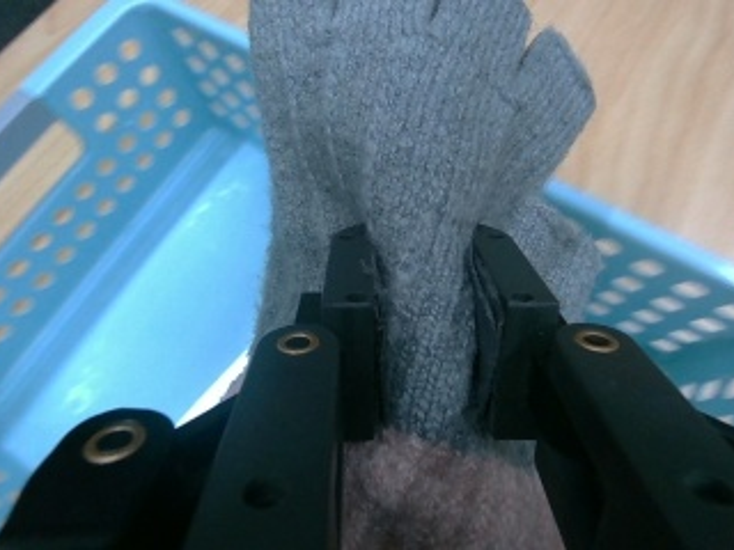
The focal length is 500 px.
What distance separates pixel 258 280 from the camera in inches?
10.07

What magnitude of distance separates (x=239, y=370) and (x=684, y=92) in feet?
0.912

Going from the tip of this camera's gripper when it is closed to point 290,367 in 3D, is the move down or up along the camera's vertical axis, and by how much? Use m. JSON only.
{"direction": "down", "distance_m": 0.018}

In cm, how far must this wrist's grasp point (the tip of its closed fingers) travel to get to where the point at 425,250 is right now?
1.3

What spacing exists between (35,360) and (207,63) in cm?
16.8

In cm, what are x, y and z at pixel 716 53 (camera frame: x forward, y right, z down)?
(27.2, 19.7, -12.5)

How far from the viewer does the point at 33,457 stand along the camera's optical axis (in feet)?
0.776

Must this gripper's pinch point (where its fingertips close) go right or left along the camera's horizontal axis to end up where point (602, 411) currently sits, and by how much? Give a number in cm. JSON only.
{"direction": "right", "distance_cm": 2.1}

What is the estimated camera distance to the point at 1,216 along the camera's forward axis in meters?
0.285

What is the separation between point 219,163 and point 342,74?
0.188m

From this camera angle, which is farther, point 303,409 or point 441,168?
point 441,168

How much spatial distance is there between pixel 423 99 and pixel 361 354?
55 millimetres

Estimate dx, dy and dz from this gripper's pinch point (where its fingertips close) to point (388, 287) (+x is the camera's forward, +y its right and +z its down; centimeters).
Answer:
(-1.5, -0.4, 0.7)

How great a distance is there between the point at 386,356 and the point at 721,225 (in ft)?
0.757

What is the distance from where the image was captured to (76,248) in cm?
25.0

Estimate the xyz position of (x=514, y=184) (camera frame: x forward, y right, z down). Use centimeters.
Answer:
(11.9, 3.6, -2.2)

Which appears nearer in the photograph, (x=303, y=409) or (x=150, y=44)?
(x=303, y=409)

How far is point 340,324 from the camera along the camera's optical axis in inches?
3.22

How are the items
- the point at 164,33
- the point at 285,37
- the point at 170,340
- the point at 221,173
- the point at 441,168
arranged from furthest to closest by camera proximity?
the point at 221,173 → the point at 170,340 → the point at 164,33 → the point at 285,37 → the point at 441,168

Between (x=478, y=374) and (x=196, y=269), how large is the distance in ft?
0.665

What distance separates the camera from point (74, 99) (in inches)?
8.44

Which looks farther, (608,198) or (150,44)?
(608,198)

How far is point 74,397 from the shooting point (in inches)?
9.62

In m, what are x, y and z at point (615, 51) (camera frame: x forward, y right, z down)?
(0.279, 0.143, -0.128)

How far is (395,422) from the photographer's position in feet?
0.292

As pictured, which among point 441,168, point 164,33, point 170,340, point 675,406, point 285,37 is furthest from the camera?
point 170,340

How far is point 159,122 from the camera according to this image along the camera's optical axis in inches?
10.15
